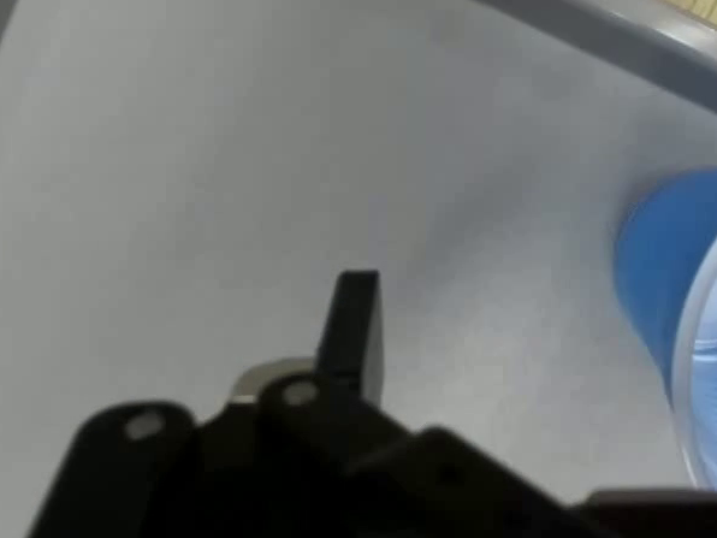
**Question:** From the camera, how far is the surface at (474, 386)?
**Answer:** Roughly 272 mm

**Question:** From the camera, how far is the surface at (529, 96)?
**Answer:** Roughly 254 mm

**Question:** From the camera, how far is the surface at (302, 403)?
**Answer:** Roughly 113 mm

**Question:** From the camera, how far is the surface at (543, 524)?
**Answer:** Roughly 82 mm

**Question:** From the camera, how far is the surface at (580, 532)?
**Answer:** Roughly 80 mm

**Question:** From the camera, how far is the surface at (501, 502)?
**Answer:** Roughly 86 mm

